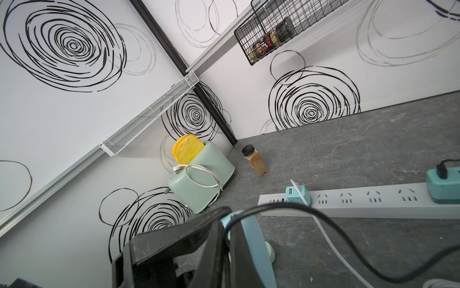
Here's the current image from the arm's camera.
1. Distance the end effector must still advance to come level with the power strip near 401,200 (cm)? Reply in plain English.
Still 15.4 cm.
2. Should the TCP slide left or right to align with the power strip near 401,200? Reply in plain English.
The power strip near 401,200? right.
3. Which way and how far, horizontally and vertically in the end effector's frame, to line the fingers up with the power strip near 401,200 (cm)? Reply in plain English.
Go 30.9 cm right and 12.5 cm down.
